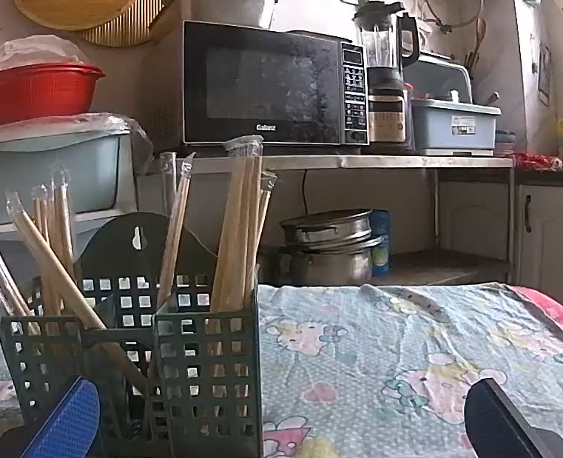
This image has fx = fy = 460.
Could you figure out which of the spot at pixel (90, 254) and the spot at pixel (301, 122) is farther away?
spot at pixel (301, 122)

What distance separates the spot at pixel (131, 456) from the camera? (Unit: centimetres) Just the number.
26.9

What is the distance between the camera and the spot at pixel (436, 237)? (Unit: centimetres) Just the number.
174.4

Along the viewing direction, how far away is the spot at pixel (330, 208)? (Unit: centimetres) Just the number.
148.7

